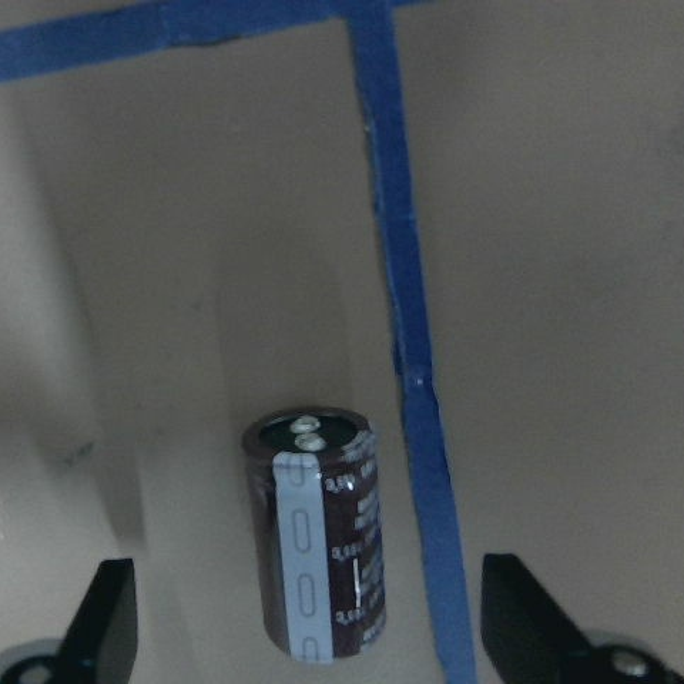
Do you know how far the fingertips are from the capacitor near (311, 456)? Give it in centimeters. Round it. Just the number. 4
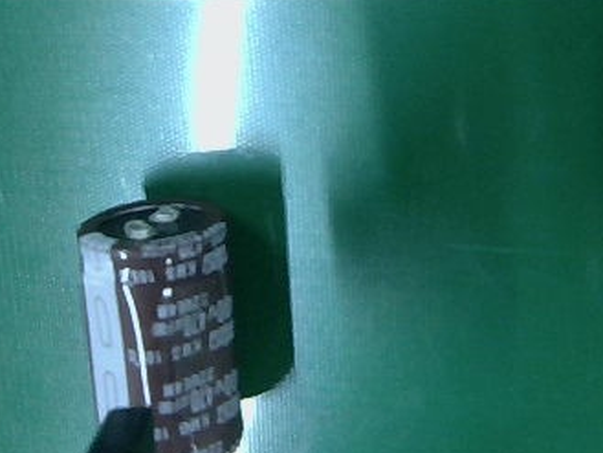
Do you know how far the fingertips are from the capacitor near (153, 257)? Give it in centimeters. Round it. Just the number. 5
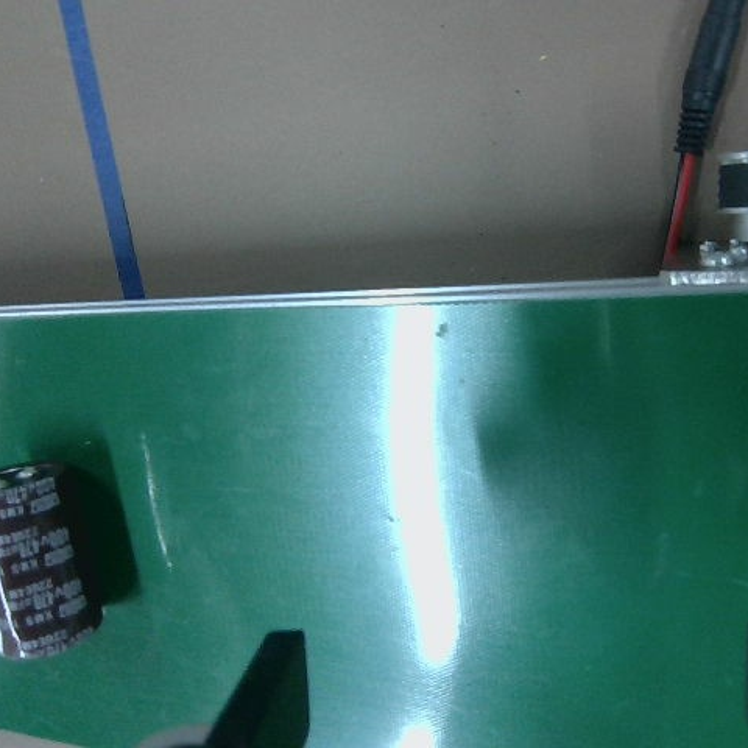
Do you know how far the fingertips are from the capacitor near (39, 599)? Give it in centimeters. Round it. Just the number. 14
